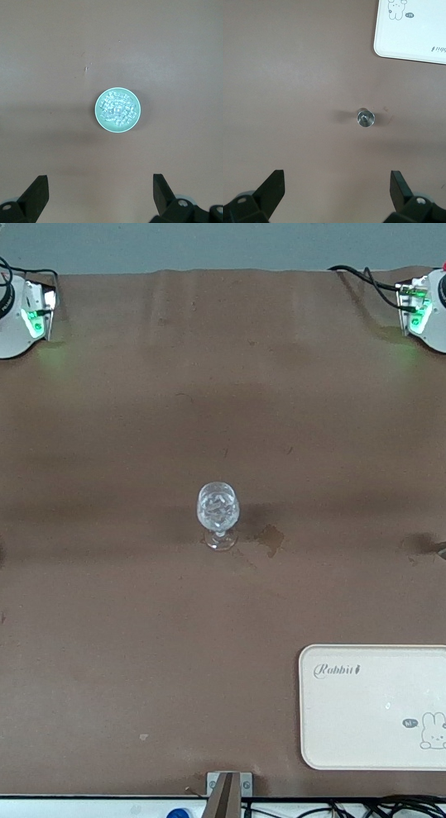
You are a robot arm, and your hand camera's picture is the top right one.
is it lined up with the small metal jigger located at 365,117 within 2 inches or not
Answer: No
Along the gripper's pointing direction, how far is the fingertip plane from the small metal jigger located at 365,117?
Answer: Around 34.3 centimeters
